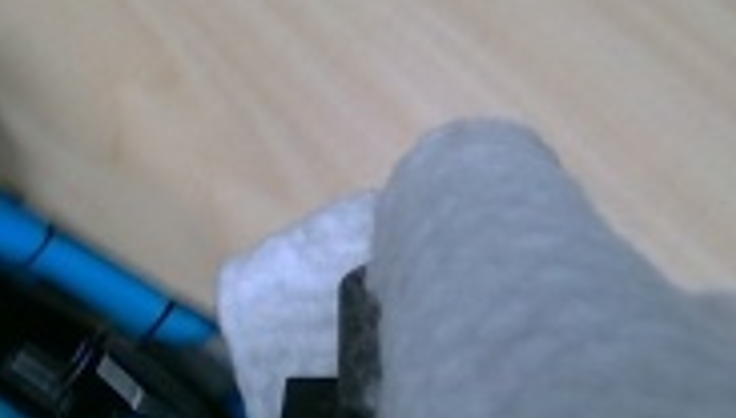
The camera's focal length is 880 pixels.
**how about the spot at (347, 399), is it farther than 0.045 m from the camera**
Yes

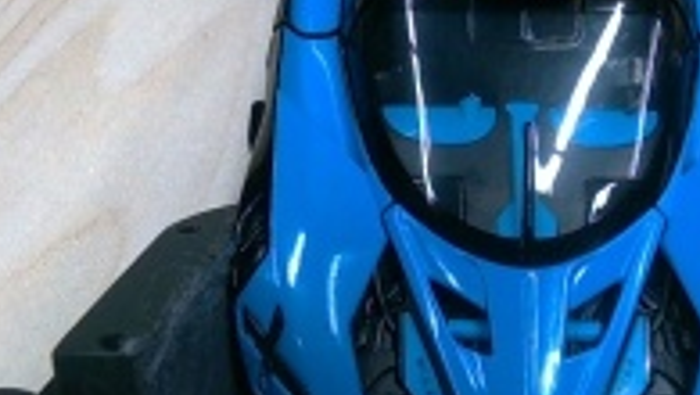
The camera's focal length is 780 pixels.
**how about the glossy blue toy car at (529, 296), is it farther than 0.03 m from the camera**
Yes

